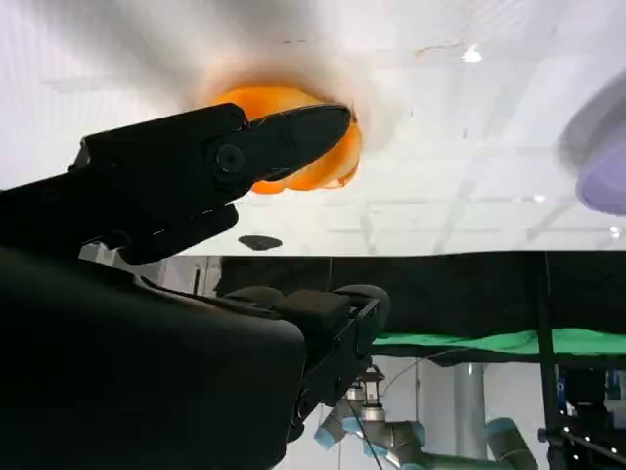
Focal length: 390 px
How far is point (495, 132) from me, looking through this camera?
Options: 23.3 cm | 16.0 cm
23.3 cm
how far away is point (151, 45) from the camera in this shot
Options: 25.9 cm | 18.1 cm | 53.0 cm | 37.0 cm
18.1 cm
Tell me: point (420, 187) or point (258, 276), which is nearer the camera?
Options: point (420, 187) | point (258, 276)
point (420, 187)
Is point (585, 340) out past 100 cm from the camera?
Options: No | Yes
No
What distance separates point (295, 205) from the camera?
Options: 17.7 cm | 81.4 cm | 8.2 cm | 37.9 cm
37.9 cm
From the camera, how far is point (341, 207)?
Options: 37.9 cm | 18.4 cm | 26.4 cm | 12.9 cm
37.9 cm
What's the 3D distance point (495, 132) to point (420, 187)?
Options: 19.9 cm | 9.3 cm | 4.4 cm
9.3 cm
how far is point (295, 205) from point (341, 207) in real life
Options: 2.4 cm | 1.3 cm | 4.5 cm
4.5 cm
